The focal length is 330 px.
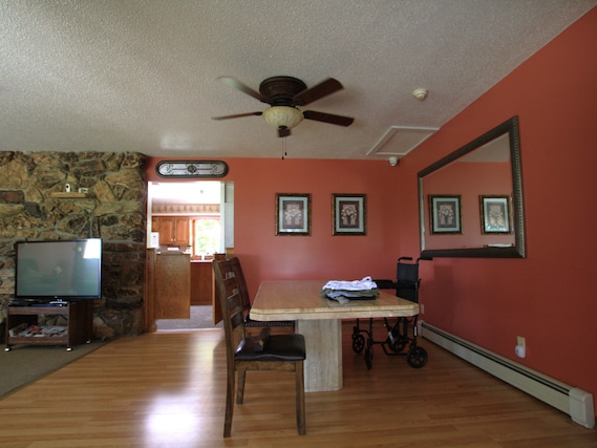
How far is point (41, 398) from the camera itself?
2.31 metres

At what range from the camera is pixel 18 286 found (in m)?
3.77

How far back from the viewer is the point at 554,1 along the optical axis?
169 cm

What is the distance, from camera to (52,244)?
12.4 ft

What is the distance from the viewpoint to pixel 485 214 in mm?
2649

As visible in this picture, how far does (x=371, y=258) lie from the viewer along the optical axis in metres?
4.44

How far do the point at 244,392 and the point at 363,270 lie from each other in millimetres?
2517

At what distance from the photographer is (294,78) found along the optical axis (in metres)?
2.32

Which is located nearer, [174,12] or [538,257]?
[174,12]

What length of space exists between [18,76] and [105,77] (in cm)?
61

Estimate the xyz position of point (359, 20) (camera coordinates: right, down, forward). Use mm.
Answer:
(336, -1121, 1801)

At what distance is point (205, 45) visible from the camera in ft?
6.63

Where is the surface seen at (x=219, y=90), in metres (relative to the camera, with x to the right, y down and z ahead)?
(-0.62, -1.04, 2.57)

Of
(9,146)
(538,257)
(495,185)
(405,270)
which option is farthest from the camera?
(9,146)

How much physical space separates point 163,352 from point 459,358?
2.87 m

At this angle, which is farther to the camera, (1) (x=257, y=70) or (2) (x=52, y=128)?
(2) (x=52, y=128)

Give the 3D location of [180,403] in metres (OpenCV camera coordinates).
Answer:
(-0.78, 1.19, 2.18)

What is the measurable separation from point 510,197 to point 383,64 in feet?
4.35

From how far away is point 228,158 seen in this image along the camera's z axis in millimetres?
4426

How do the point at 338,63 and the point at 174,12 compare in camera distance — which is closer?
the point at 174,12

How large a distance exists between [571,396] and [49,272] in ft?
15.7

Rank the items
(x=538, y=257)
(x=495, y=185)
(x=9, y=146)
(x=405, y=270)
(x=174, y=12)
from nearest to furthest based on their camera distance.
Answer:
(x=174, y=12), (x=538, y=257), (x=495, y=185), (x=405, y=270), (x=9, y=146)

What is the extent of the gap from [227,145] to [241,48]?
194cm
